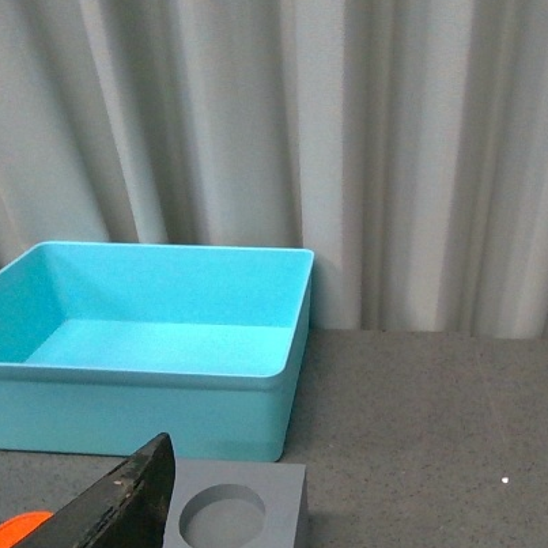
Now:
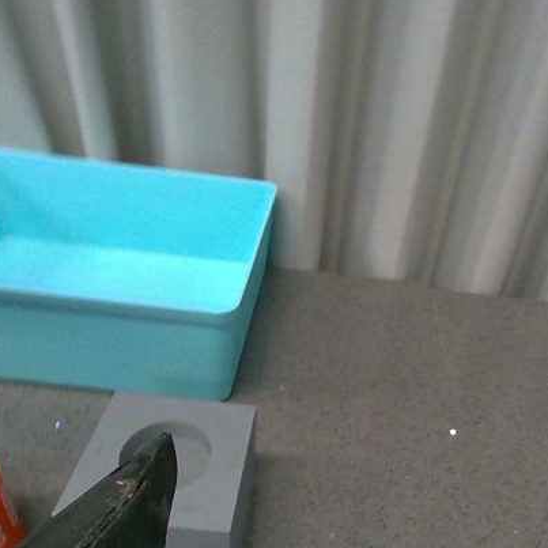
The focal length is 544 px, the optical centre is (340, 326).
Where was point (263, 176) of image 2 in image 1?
[300, 242]
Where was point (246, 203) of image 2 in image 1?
[286, 270]
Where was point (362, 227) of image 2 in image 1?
[399, 283]
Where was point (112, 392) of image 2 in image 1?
hidden
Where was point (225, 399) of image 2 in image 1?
[277, 459]
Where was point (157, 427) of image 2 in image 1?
[213, 490]
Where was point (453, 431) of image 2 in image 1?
[505, 479]
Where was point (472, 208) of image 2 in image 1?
[505, 256]
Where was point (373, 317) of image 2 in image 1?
[416, 370]
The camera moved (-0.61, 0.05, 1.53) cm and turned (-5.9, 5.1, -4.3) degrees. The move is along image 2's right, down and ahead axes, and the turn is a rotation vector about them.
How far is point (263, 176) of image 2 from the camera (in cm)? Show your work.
Same point in image 1: (300, 242)
Lens distortion: small
With the camera's turn undone = (300, 242) rotated by (5.9, -5.1, 4.3) degrees = (258, 178)
Disparity in x = 258 - 263 = -5 px, too small to triangulate
Depth: about 60.4 cm
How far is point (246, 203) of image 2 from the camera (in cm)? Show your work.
Same point in image 1: (286, 270)
Lens distortion: small
With the camera's turn undone = (286, 270) rotated by (5.9, -5.1, 4.3) degrees = (242, 206)
Disparity in x = 242 - 246 = -4 px, too small to triangulate
Depth: about 57.7 cm
